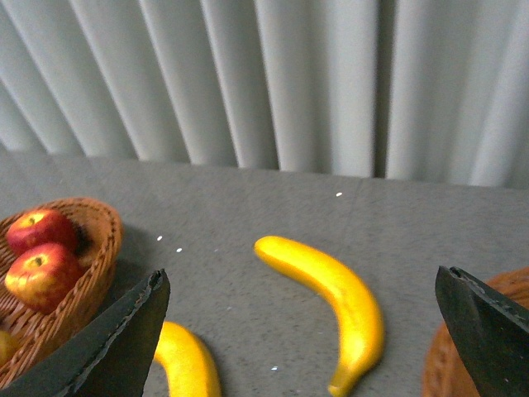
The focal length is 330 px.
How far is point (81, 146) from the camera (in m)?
0.770
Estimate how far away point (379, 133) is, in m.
0.482
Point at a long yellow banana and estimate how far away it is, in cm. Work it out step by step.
Location: (183, 355)
Edge pixels: (165, 370), (209, 352)
Apparent size = √((209 - 165)² + (370 - 352)²) = 48 px
True size ≈ 3.8 cm
Depth = focal length · true size / apparent size = 330 · 3.8 / 48 = 26.1 cm
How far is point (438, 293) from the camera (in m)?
0.099
